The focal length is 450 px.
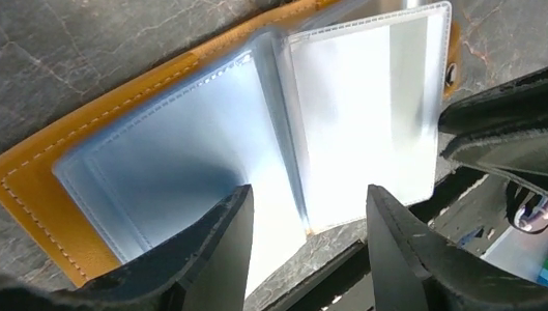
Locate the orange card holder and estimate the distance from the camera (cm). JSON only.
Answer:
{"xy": [23, 184], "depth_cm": 11.3}

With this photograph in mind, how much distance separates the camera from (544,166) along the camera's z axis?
0.162m

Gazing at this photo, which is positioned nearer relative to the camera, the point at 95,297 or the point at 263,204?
the point at 95,297

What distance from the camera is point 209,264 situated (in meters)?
0.086

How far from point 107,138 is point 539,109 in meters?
0.139

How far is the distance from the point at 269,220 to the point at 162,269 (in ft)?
0.302

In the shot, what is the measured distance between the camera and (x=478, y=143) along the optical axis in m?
0.150

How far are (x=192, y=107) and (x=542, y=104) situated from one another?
4.65 inches

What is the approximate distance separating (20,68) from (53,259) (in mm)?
53

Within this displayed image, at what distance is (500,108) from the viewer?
153mm

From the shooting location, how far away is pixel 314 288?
0.812ft

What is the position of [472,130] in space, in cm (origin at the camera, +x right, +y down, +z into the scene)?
(7.2, -0.9, 15.6)

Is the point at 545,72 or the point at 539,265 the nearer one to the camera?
the point at 545,72

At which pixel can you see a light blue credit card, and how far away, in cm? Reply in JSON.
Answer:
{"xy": [169, 159], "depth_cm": 13.3}

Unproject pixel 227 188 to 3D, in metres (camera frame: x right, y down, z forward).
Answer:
(-0.015, 0.011, 0.151)

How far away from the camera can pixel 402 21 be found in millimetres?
143

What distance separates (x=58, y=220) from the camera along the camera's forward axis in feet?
0.402

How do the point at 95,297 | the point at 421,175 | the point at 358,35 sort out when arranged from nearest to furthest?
the point at 95,297 < the point at 358,35 < the point at 421,175

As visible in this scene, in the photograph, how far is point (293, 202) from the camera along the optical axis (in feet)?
0.579
